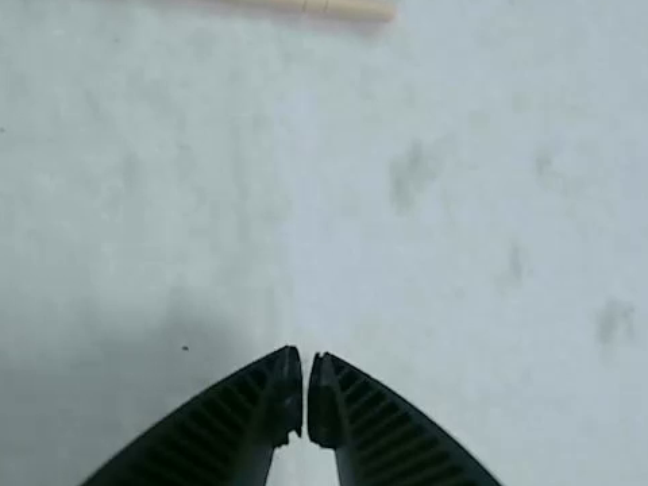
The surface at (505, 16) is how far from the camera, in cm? Its depth is about 18.7 cm.
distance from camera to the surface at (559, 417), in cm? I'd say 17.0 cm.
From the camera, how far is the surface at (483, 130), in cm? I'd estimate 17.9 cm.
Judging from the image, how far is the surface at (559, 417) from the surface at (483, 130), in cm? It's about 8.5 cm.
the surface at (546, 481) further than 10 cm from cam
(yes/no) Yes.
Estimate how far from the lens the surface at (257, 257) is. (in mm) Its depth is about 150 mm.
